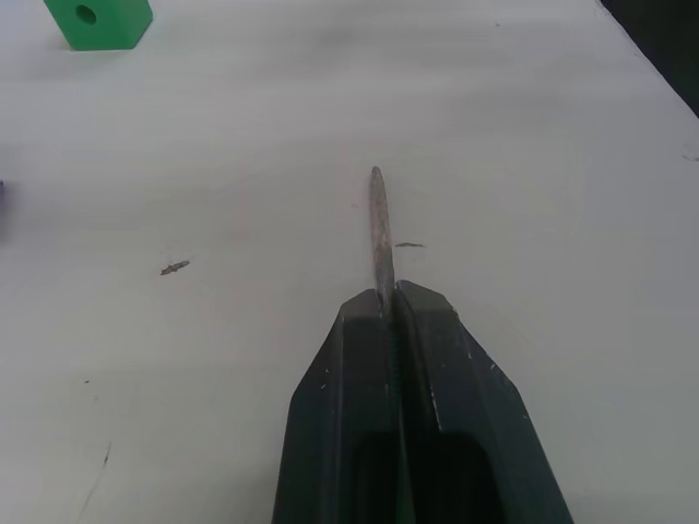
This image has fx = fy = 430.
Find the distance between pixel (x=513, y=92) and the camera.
15.5cm.
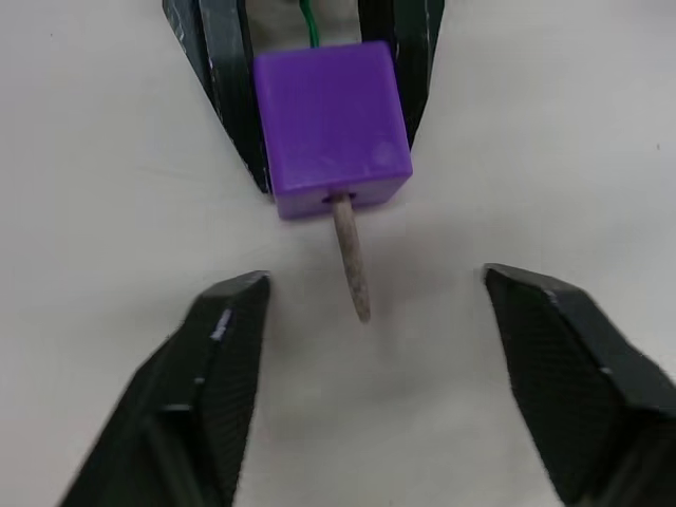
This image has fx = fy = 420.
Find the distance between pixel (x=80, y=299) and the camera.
9.5cm.
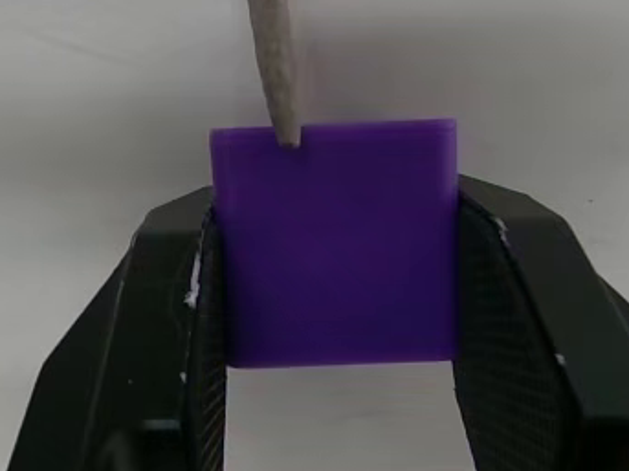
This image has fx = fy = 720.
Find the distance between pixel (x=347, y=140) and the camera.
8.4cm.
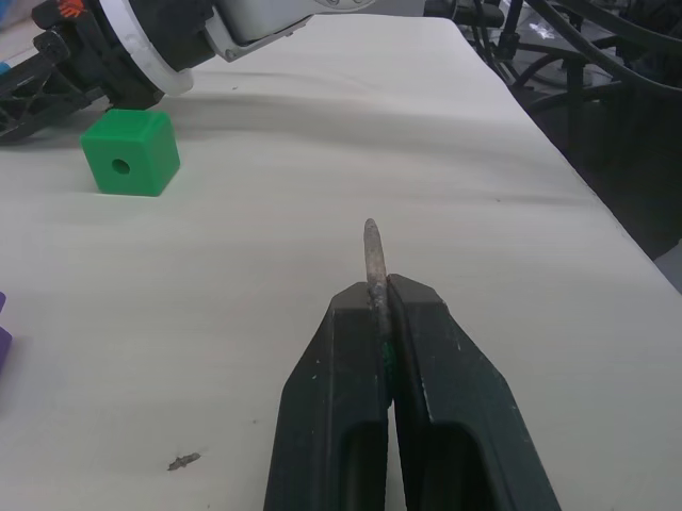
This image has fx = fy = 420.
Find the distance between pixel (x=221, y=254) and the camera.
16.1cm.
